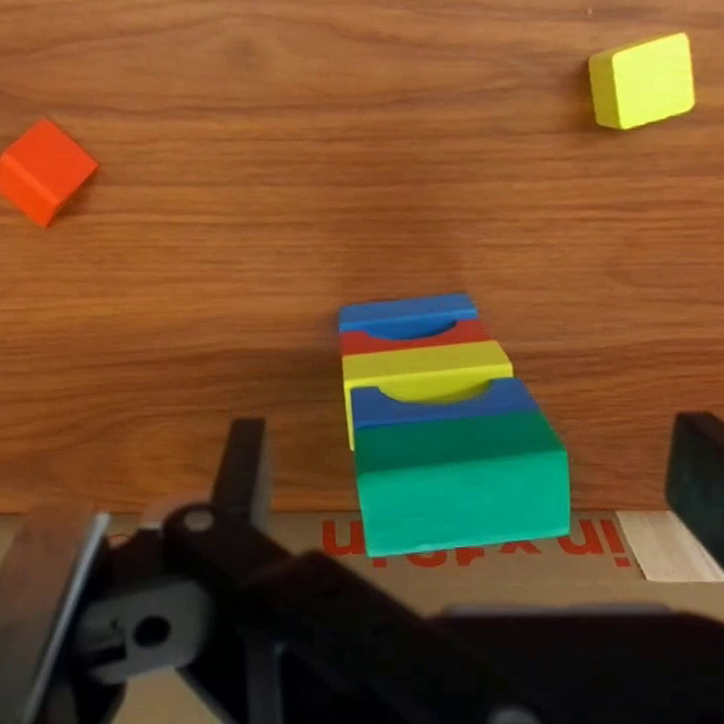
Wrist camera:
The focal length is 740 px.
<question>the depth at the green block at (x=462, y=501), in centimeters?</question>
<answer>21.6 centimeters</answer>
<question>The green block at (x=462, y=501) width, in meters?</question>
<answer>0.038 meters</answer>
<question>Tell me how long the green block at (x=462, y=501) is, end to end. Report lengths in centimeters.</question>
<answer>6.0 centimeters</answer>
